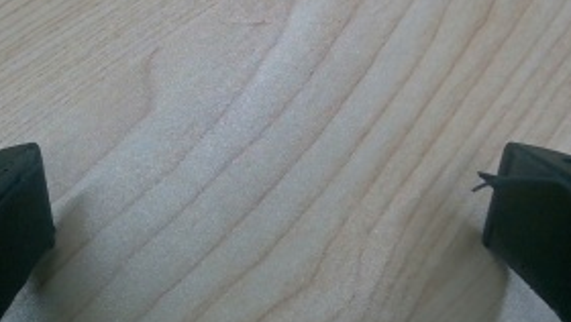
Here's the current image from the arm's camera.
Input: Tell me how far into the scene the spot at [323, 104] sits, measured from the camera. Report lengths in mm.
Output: 110 mm
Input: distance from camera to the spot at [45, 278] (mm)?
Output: 87 mm
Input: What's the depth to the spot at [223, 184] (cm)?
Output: 9.9 cm
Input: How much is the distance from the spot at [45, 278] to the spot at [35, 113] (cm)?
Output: 4.1 cm
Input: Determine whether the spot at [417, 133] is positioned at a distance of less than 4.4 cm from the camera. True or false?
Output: false
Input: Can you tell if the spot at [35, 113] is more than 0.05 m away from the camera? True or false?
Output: true
